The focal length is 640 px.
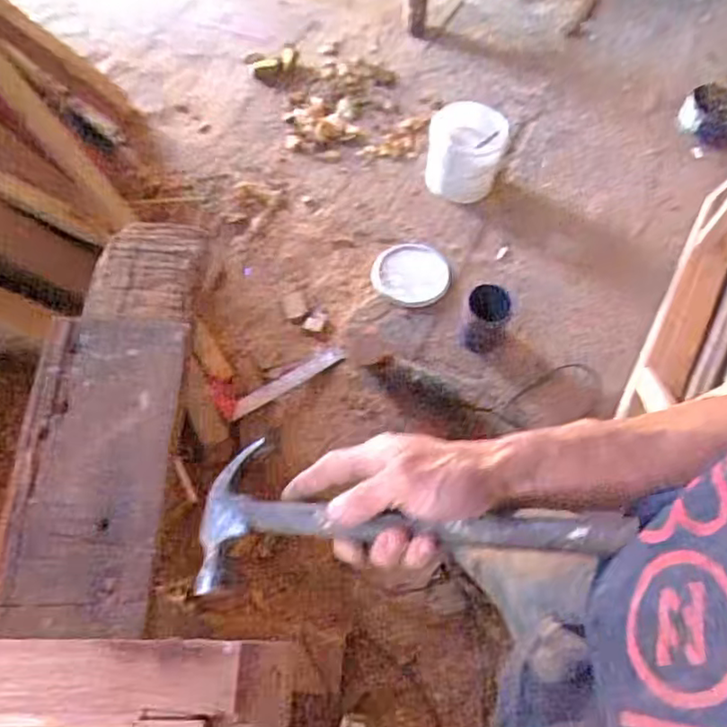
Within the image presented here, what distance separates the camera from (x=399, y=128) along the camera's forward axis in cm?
173.0

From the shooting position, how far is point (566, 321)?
4.785 ft

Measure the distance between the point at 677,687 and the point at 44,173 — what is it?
1391 mm

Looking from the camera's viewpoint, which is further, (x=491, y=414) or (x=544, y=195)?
(x=544, y=195)

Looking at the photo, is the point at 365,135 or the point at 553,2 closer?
the point at 365,135

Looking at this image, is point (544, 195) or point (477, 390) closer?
point (477, 390)

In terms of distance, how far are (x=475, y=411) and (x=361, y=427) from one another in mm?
250

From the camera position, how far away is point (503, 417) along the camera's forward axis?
139.4 cm

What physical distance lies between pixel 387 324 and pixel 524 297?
0.328 meters

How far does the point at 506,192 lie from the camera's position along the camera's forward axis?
1.674 meters

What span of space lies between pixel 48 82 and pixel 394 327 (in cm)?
92.0

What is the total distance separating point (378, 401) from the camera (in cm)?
138.8

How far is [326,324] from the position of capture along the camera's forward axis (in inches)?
57.82

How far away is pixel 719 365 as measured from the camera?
1340 mm

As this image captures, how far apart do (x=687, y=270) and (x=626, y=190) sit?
0.305m

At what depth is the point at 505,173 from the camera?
170.7 centimetres

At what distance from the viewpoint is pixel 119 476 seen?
0.599m

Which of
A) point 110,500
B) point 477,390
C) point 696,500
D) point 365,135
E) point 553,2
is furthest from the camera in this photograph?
point 553,2

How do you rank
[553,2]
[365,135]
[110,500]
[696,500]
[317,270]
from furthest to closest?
[553,2] → [365,135] → [317,270] → [110,500] → [696,500]

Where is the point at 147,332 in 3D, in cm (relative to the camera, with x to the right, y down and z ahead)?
(-21.4, -3.1, 65.8)

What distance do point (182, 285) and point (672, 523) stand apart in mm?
545

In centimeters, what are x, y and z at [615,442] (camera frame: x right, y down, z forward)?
(16.1, 5.0, 40.3)

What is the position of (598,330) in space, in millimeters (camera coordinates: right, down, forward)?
(542, -78, 1448)
